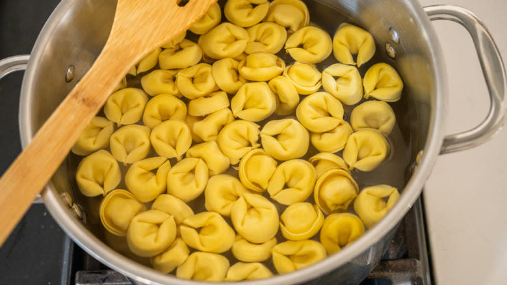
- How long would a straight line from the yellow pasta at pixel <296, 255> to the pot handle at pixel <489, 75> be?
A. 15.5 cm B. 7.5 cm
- A
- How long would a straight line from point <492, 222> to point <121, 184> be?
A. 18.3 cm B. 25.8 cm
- B
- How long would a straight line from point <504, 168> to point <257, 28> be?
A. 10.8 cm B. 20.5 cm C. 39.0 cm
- B
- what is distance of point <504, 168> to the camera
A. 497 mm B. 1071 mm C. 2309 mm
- A
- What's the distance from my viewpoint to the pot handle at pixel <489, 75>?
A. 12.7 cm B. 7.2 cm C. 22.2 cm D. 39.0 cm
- D
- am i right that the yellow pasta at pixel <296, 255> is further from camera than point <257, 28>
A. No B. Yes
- A
